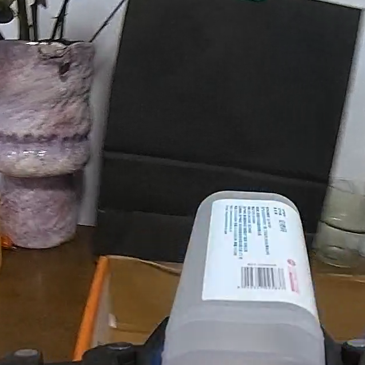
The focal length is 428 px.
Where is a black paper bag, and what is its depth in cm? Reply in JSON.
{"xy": [231, 112], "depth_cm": 43.8}
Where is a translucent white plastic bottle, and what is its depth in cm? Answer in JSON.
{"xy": [249, 294], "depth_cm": 10.6}
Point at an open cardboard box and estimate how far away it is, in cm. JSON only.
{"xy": [362, 294], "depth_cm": 39.0}
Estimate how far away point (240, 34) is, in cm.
41.5
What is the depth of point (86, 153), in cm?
46.5
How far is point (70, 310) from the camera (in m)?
0.377
